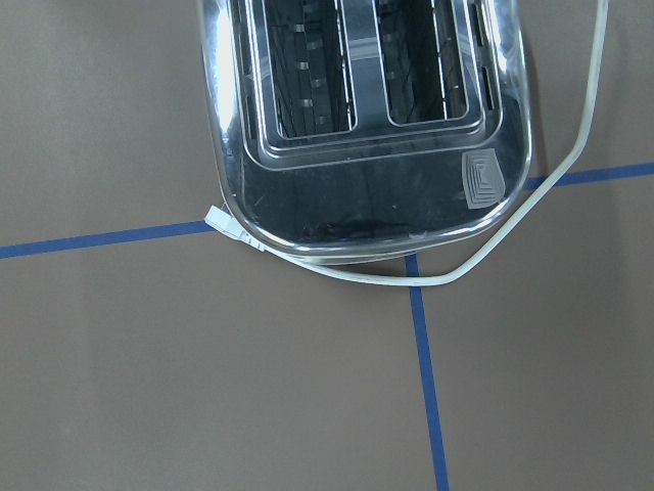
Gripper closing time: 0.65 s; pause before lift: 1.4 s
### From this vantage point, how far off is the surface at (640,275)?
approx. 40.0 cm

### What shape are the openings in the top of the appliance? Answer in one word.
Rectangular

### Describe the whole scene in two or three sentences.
A shiny metallic two-slot toaster sits on a plain grey-brown surface, seen from above and partly cut off by the top of the photo. A white cord curves around its lower edge and up the right side. Blue lines run across the surface, one roughly horizontal and another going down towards the bottom.

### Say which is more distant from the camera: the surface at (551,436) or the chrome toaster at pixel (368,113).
the surface at (551,436)

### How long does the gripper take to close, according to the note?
0.65 s

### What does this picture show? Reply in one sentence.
It shows a shiny two-slot toaster with a white cord on a grey-brown surface marked with blue lines.

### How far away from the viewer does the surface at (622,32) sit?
approx. 41.4 cm

